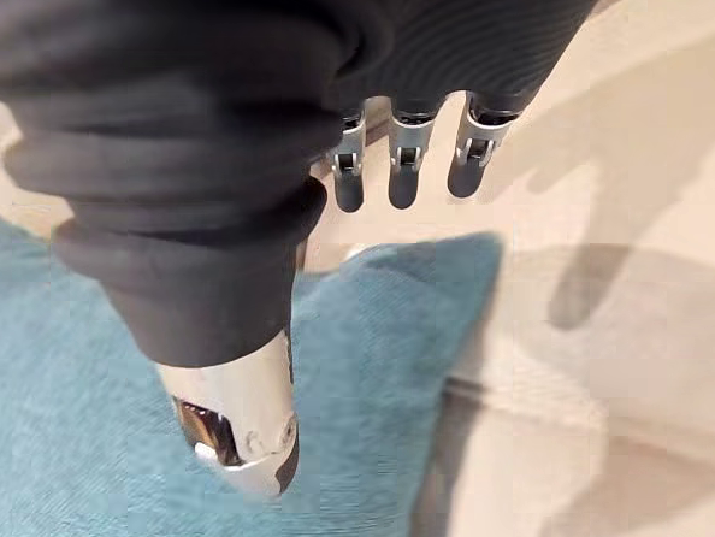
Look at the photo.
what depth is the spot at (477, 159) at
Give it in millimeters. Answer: Approx. 162 millimeters
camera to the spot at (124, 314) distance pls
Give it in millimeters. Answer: Approx. 69 millimeters
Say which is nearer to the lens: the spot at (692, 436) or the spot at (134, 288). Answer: The spot at (134, 288)
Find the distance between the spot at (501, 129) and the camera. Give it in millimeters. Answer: Approx. 139 millimeters
